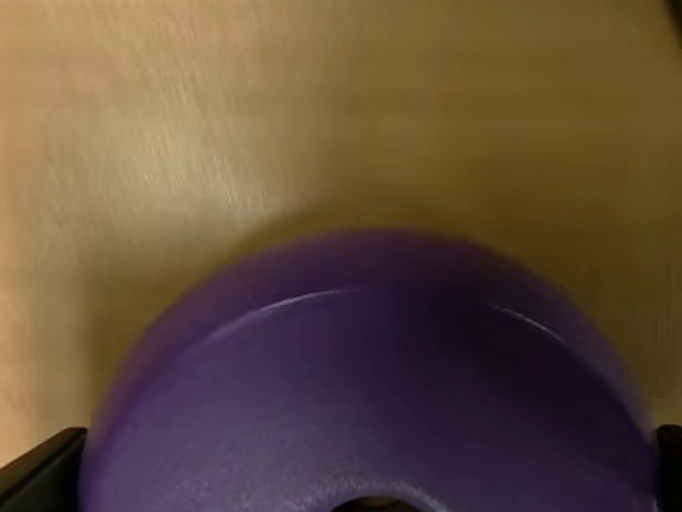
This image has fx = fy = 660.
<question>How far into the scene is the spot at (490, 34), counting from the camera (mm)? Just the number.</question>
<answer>85</answer>
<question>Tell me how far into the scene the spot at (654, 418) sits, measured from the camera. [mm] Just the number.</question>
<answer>101</answer>
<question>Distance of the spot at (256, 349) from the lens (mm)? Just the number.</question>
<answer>74</answer>
